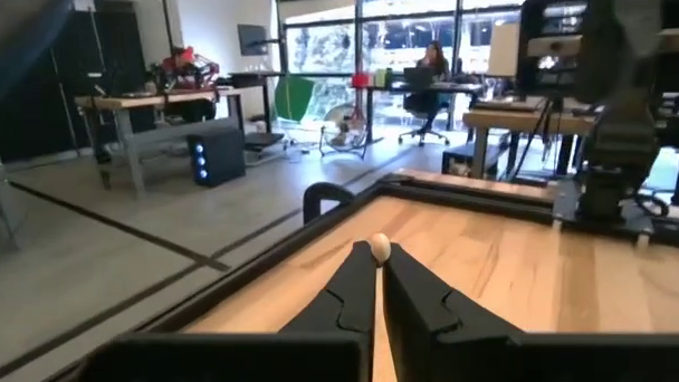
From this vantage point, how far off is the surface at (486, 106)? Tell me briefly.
Seen from the camera, the surface at (486, 106) lies at a depth of 183.8 centimetres.
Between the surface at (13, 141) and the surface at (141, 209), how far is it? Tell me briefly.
Straight-line distance, the surface at (141, 209) to the surface at (13, 141): 216.6 centimetres.
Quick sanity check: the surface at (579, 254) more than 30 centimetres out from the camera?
Yes
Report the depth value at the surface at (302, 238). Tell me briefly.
Looking through the camera, the surface at (302, 238) is about 52.6 centimetres away.
